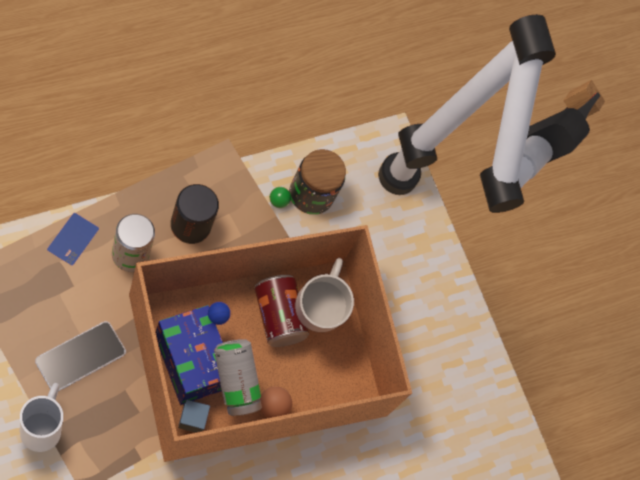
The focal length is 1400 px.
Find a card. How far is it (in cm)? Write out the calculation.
Position in the image: (73, 239)
Opposite edges: (59, 257), (86, 220)
Apparent size = √((86 − 59)² + (257 − 220)²) = 46 px
Real size ≈ 8.3 cm
Depth = focal length × real size / apparent size = 1400 × 8.3 / 46 = 252.6 cm
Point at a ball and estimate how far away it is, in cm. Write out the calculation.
Position in the image: (275, 402)
Opposite edges: (261, 402), (291, 402)
Apparent size = 291 − 261 = 30 px
Real size ≈ 5.1 cm
Depth = focal length × real size / apparent size = 1400 × 5.1 / 30 = 238.0 cm
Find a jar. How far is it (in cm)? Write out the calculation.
Position in the image: (317, 181)
Opposite edges: (296, 171), (338, 192)
Apparent size = √((338 − 296)² + (192 − 171)²) = 47 px
Real size ≈ 8.3 cm
Depth = focal length × real size / apparent size = 1400 × 8.3 / 47 = 247.2 cm
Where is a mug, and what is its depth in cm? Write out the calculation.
Position in the image: (325, 301)
Opposite edges: (301, 321), (347, 285)
Apparent size = √((347 − 301)² + (321 − 285)²) = 58 px
Real size ≈ 10.0 cm
Depth = focal length × real size / apparent size = 1400 × 10.0 / 58 = 241.4 cm
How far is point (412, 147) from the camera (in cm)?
245.6
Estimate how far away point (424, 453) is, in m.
2.442
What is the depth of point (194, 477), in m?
2.346
